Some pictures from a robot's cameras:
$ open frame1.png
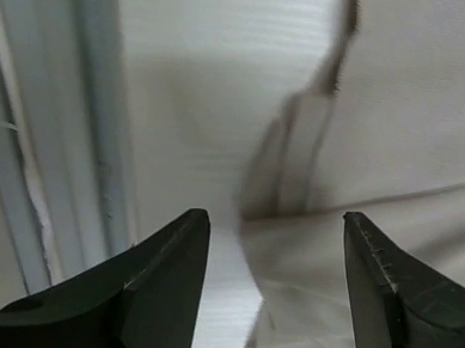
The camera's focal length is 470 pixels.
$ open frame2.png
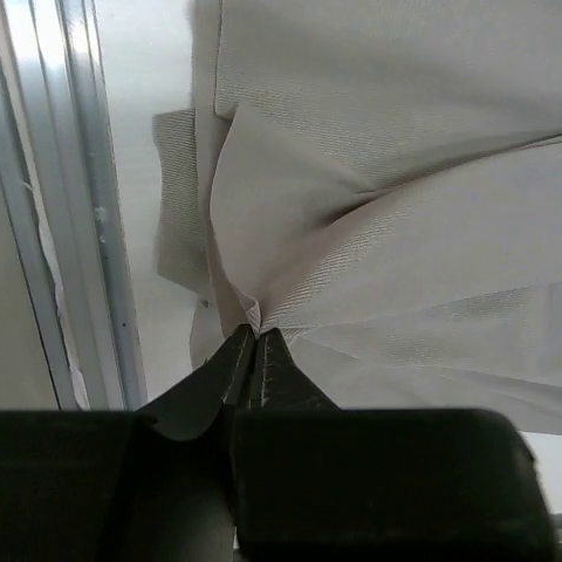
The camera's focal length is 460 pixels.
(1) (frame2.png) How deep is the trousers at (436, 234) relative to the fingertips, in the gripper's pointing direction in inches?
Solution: Approx. 2.4 in.
